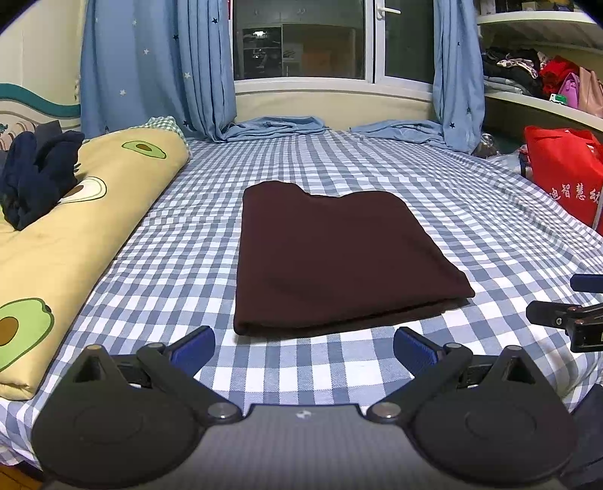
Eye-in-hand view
- distance camera the rolled yellow avocado-print quilt at (75, 225)
Use cm. No need to be exact. Reply in plain English.
- Depth: 31 cm.
- Would the point at (284, 227) be more than 100 cm from the camera in this shot?
- Nope.
- Let me know the depth of the point at (238, 235). Use cm. No need to be exact. Reply in plain English.
- Somewhere near 47 cm.
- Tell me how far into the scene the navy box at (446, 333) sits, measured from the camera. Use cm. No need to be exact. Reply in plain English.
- I don't see a navy box.
- Can the camera see the dark maroon garment right now?
- Yep.
- which is nearer, the point at (416, 291) or the blue checked bed sheet at (188, 271)
Reply in plain English.
- The closer one is the point at (416, 291).
